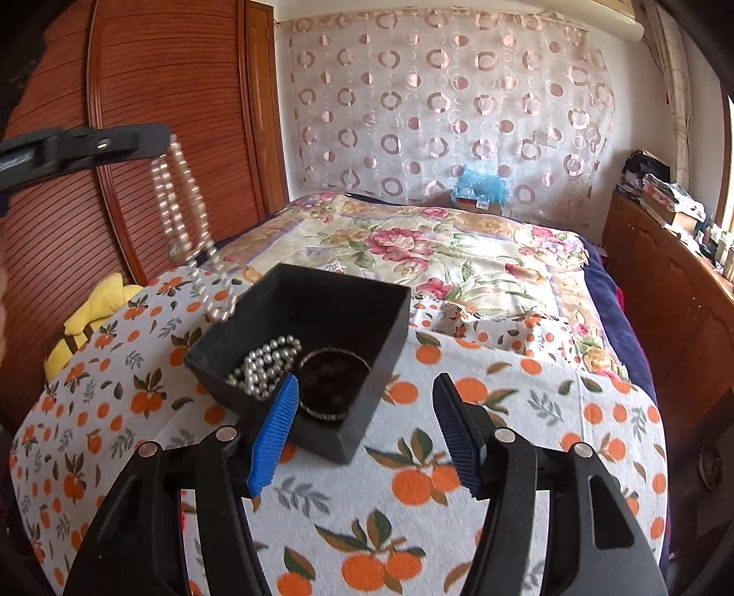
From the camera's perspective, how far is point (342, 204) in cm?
129.5

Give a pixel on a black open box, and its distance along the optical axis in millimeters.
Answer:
(316,298), 247 millimeters

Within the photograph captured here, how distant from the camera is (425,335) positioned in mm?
251

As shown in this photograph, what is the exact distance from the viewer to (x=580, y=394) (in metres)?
0.183

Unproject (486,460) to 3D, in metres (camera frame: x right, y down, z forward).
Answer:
(0.033, 0.042, 0.065)

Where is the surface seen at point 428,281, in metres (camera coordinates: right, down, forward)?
(0.185, -0.082, 0.812)

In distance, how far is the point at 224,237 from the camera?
3.535 ft

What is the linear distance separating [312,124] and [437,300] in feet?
5.968

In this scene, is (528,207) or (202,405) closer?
(202,405)

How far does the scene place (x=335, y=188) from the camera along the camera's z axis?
81.53 inches

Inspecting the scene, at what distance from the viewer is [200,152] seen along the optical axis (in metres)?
0.819

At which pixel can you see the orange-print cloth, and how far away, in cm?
(458, 495), 14.3 cm

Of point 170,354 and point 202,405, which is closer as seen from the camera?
point 202,405

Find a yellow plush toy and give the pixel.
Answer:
[91,317]

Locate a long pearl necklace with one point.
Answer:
(178, 228)

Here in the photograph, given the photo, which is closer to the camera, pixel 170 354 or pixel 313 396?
pixel 313 396

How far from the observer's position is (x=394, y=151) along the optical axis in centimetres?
174.1

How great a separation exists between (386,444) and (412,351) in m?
0.088

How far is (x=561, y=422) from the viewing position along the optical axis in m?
0.169

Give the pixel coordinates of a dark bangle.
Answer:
(332, 390)

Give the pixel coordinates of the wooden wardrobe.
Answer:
(174,92)

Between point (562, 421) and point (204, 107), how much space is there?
1290mm

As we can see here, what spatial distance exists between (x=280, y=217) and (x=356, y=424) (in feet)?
3.925
